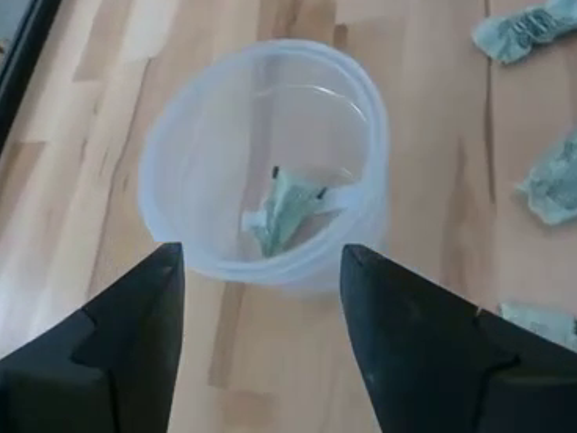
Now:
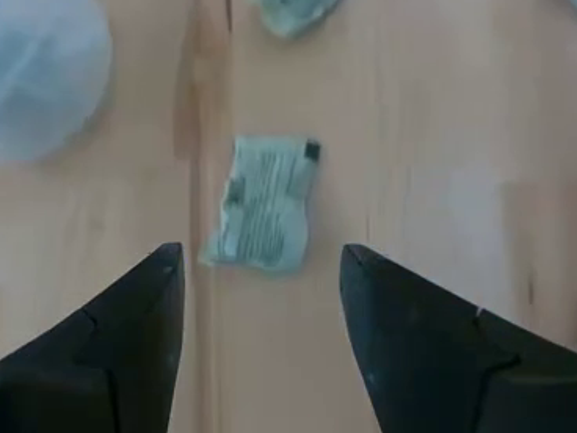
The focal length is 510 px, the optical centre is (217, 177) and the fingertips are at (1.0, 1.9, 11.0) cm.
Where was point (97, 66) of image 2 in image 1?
[379, 227]
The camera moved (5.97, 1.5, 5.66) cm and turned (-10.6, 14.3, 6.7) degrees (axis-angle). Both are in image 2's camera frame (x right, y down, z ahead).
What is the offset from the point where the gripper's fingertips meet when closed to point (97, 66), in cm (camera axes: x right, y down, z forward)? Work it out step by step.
Same point in image 1: (379, 227)
Lens distortion: small
Without the rotation = (379, 227) rotated by (10.6, -14.3, -6.7) degrees = (246, 121)
Shift in x = 246 − 97 = 149 px
Pixels from centre = 246 − 217 = 29 px
Depth = (focal length × move right − pixels from centre × move ahead) ÷ shift = (510 × 5.97 − 29 × 5.66) ÷ 149 = (3044.7 − 164.14) ÷ 149 = 2880.56 ÷ 149 = 19.3 cm
Right of the camera = (x − centre x) × depth ÷ focal length = (97 − 217) × 19.3 ÷ 510 = -4.5 cm
Down from the camera = (y − centre y) × depth ÷ focal length = (66 − 177) × 19.3 ÷ 510 = -4.2 cm
Offset = (right, down, depth) − fingertips = (-4.5, -4.2, 19.3) − (1.0, 1.9, 11.0) = (-5.5, -6.1, 8.3) cm
Would the fingertips close on that exact spot? no
